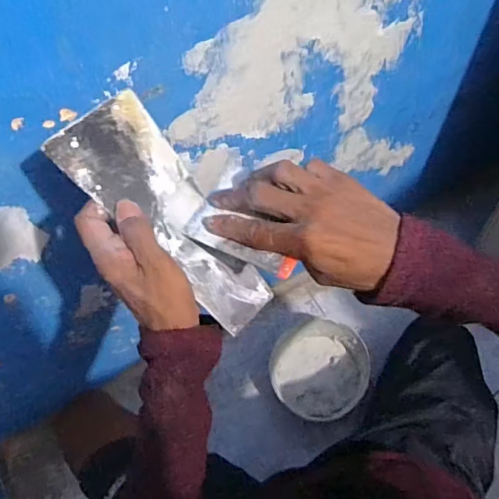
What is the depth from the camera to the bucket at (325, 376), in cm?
93.4
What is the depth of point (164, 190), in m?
0.391
